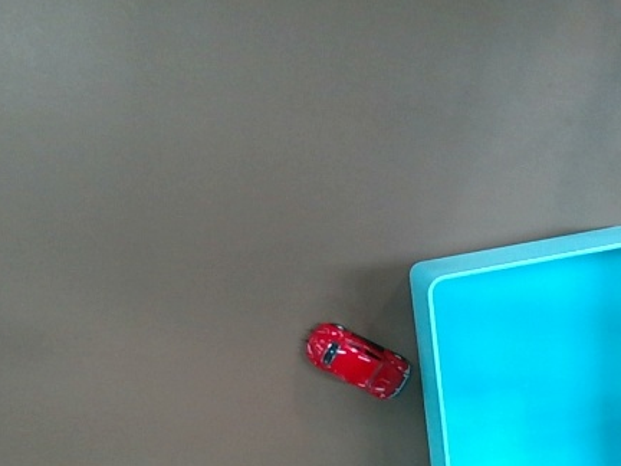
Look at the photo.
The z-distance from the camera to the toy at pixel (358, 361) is 54.7 cm.
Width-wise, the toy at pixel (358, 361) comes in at 4.6 cm.
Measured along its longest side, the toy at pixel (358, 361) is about 10.8 cm.
